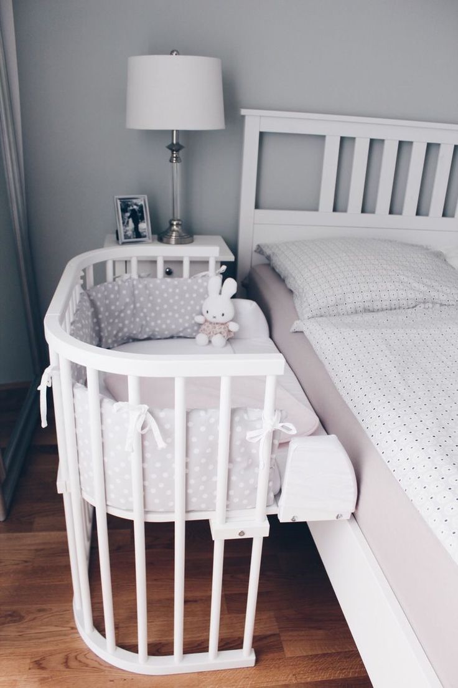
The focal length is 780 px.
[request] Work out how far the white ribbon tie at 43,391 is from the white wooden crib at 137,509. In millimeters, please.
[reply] 365 mm
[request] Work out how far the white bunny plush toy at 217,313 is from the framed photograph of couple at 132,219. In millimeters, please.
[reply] 610 mm
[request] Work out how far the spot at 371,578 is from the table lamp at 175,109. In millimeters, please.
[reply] 1665 mm
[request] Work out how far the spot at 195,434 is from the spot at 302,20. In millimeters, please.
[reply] 1849 mm
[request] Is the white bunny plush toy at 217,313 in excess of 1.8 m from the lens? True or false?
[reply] true
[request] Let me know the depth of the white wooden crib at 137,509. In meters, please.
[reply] 1.89 m
